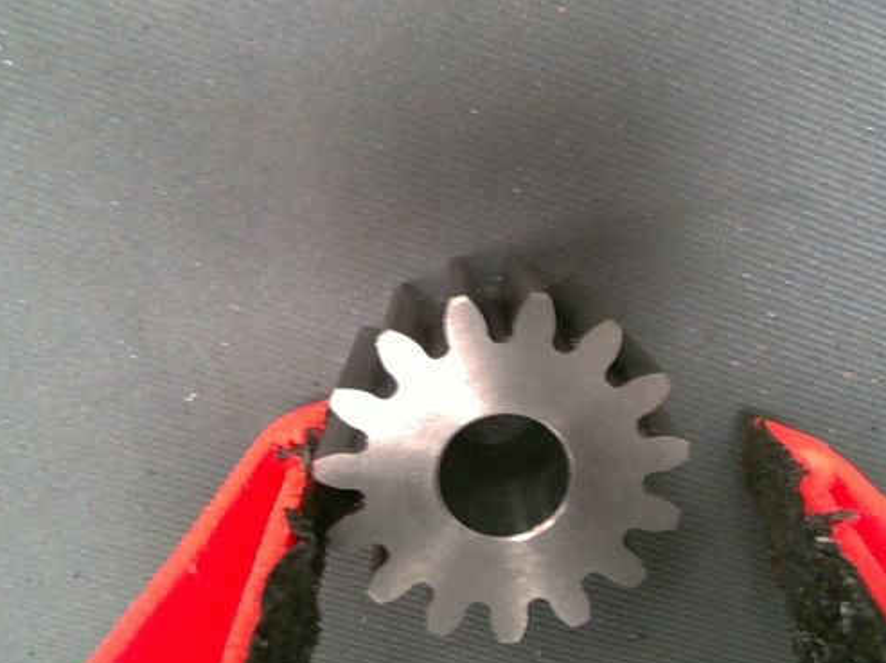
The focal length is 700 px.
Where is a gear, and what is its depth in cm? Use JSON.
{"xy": [538, 500], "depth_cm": 8.0}
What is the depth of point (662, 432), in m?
0.077
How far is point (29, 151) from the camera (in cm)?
8.9
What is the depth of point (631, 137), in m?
0.094
